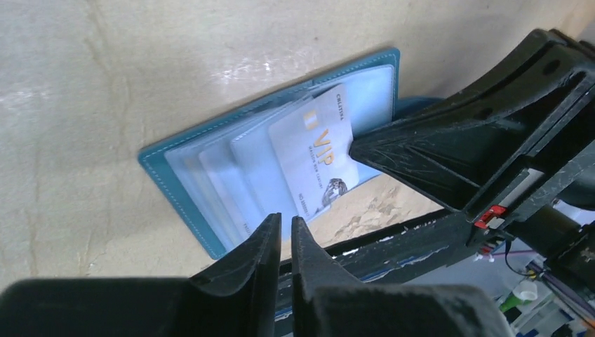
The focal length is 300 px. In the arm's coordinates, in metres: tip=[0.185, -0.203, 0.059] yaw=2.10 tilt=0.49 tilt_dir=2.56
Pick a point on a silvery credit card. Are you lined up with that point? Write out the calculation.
Silvery credit card: pixel (311, 135)
Going straight down, the gripper lands at: (257, 173)
Offset right in the image ~ 0.035 m
Offset up in the image ~ 0.019 m
Image right, in the arm's axes = (cos(yaw), sin(yaw)) = (cos(2.10), sin(2.10)) = (-0.505, 0.863)
Image up, in the arm's axes = (-sin(yaw), cos(yaw)) = (-0.863, -0.505)
Move = offset right * image right + offset up * image up = 0.035 * (-0.505, 0.863) + 0.019 * (-0.863, -0.505) = (-0.034, 0.021) m
New position = tip + move = (0.185, -0.203) + (-0.034, 0.021) = (0.151, -0.182) m
Distance to move = sqrt((-0.034)**2 + 0.021**2) = 0.040 m
Lined up (within 0.02 m)? 0.040 >= 0.02, so no
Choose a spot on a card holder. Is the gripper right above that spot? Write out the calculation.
Card holder: pixel (366, 76)
Going straight down, the gripper lands at: (257, 173)
Offset right in the image ~ 0.073 m
Offset up in the image ~ 0.048 m
Image right, in the arm's axes = (cos(yaw), sin(yaw)) = (cos(2.10), sin(2.10)) = (-0.505, 0.863)
Image up, in the arm's axes = (-sin(yaw), cos(yaw)) = (-0.863, -0.505)
Move = offset right * image right + offset up * image up = 0.073 * (-0.505, 0.863) + 0.048 * (-0.863, -0.505) = (-0.078, 0.039) m
New position = tip + move = (0.185, -0.203) + (-0.078, 0.039) = (0.107, -0.164) m
Distance to move = sqrt((-0.078)**2 + 0.039**2) = 0.087 m
Lined up (within 0.02 m)? 0.087 >= 0.02, so no
